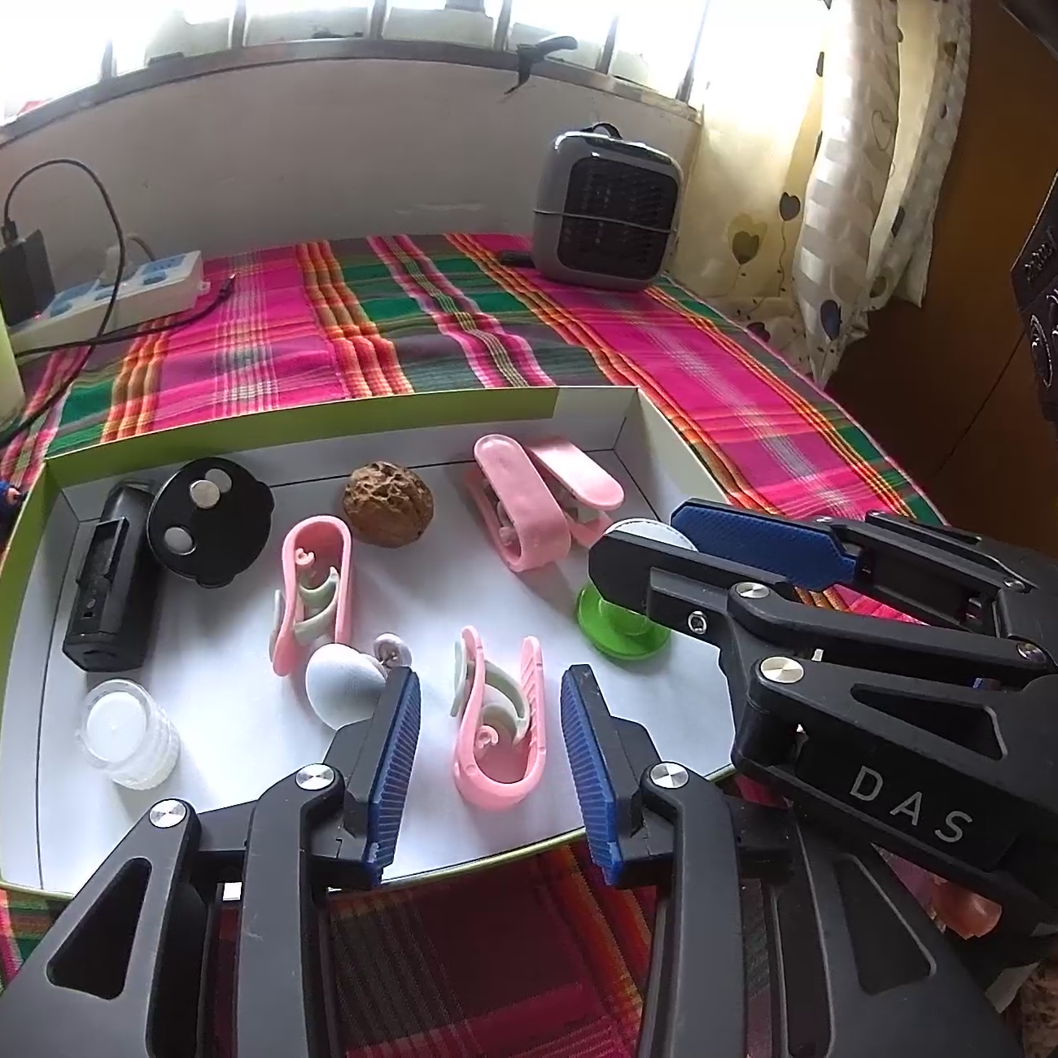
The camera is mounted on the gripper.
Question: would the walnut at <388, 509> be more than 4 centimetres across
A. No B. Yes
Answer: A

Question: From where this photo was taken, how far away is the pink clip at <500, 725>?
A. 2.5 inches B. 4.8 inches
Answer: B

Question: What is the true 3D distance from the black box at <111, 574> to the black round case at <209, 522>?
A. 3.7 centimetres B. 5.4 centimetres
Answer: A

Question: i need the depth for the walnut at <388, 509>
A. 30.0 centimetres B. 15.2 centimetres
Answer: B

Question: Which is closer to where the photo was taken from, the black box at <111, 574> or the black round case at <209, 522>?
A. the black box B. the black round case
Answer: A

